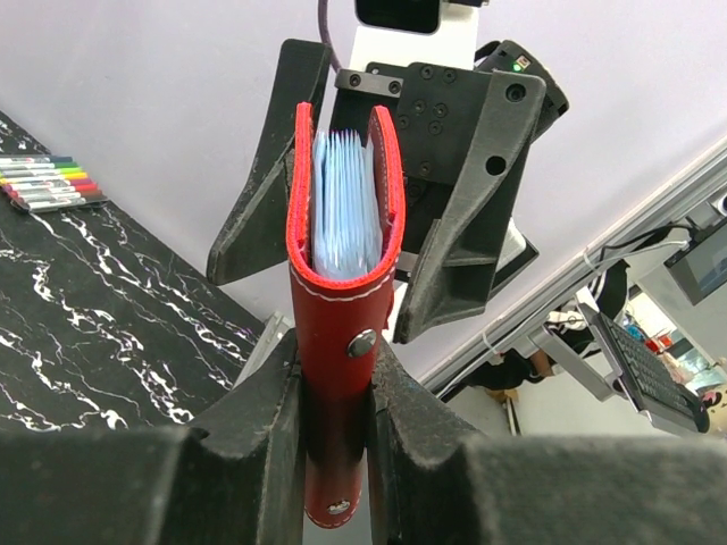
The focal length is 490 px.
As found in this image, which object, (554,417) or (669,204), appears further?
(554,417)

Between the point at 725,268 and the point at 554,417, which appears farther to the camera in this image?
the point at 554,417

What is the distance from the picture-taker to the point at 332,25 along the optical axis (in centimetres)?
68.2

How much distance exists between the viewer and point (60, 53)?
29.09 inches

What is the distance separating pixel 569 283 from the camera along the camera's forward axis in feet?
2.571

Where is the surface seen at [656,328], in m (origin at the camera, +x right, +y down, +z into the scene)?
(2.022, 0.390, 3.448)

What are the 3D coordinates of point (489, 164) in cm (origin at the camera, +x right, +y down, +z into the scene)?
(4.9, -4.3, 19.7)

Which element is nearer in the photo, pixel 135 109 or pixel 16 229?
pixel 16 229

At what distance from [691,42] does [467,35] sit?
0.603 metres

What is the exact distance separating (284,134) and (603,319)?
2.153 ft

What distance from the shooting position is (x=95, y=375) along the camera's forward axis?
55.5 centimetres

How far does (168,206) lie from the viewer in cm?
81.8

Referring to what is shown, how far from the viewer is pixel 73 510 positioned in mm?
29

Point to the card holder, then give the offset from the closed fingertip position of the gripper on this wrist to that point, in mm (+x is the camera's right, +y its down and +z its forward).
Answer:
[343, 308], offset (5, -13, -64)

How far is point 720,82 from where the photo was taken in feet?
2.201

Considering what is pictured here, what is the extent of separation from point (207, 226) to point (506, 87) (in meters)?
0.704

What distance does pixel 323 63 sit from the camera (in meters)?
0.219

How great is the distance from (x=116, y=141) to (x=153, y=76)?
0.417 feet
